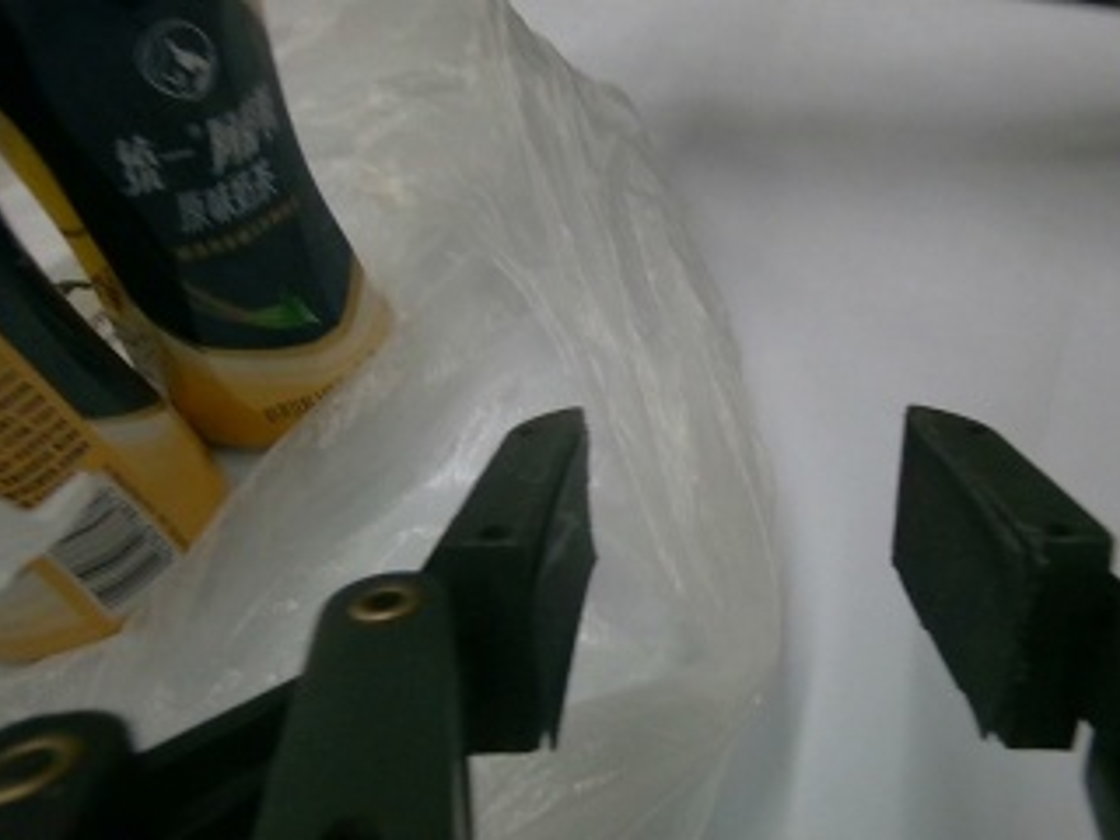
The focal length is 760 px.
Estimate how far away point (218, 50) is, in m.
0.140
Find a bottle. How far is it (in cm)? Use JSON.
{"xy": [124, 96], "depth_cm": 13.2}
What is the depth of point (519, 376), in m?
0.225
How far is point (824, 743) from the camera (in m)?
0.162
